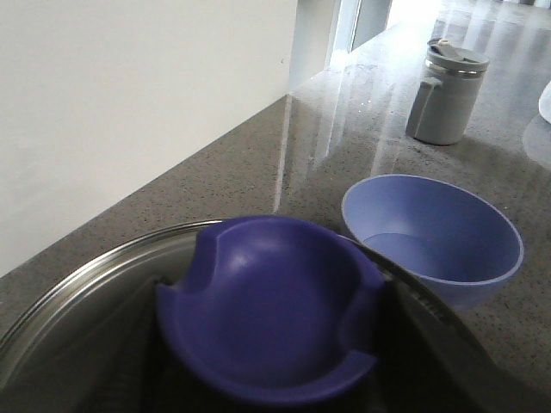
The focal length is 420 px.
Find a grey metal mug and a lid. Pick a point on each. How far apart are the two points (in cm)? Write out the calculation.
Grey metal mug: at (448, 90), depth ≈ 58.6 cm
Lid: at (456, 58), depth ≈ 59.3 cm
Offset across the image ≈ 4.8 cm
Depth offset = 59.3 − 58.6 = 0.7 cm
Total distance = √(offset across the image² + depth offset²) = √(4.8² + 0.7²) = 4.9 cm
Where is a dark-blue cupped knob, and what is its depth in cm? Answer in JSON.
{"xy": [268, 301], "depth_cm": 11.5}
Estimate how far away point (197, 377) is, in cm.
8.8
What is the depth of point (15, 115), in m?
0.310
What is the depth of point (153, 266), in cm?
18.4
